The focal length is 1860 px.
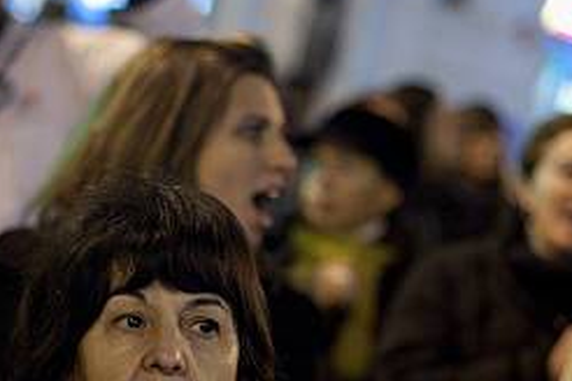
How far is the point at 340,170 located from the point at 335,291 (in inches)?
23.4

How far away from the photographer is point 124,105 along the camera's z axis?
4.10 meters

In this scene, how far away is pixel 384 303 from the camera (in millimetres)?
6560

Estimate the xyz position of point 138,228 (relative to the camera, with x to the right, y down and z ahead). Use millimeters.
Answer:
(-229, 59, 2873)

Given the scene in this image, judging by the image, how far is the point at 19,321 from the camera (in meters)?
2.98

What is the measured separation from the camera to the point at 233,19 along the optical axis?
15.0 metres

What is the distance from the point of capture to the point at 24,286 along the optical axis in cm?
325

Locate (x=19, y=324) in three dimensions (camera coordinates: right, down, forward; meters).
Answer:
(-0.43, 0.22, 2.98)

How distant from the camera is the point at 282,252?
535 centimetres

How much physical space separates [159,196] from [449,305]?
2.60 metres

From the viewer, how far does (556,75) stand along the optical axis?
19084 millimetres

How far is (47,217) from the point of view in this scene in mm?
3773

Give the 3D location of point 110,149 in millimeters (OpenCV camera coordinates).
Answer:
(-381, -88, 4023)

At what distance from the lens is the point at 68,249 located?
9.58 feet

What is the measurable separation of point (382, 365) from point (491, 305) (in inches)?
14.5

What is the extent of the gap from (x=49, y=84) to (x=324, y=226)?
5.47ft

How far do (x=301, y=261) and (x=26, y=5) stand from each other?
1.31m

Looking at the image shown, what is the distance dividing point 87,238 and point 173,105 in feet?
3.81
